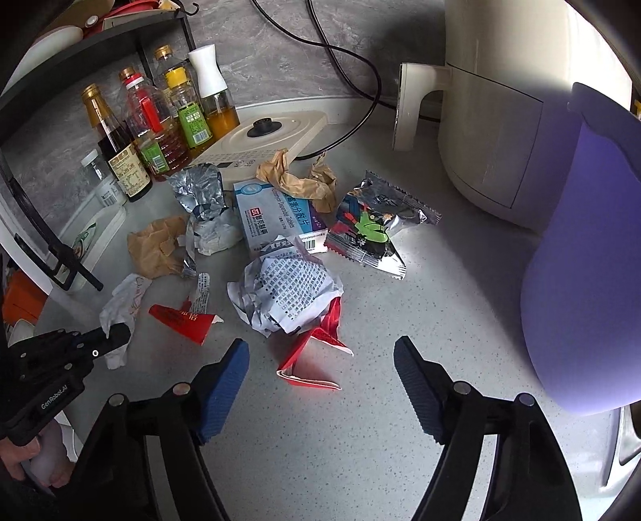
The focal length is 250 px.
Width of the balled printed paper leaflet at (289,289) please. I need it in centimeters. 5.0 cm
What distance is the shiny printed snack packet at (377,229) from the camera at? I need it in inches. 6.3 in
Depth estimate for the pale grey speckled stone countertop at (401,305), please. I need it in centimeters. 16.8 cm
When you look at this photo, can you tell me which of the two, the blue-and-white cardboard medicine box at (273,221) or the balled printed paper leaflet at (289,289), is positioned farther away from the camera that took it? the blue-and-white cardboard medicine box
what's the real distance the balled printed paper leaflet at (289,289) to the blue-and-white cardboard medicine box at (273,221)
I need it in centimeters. 9.2 cm
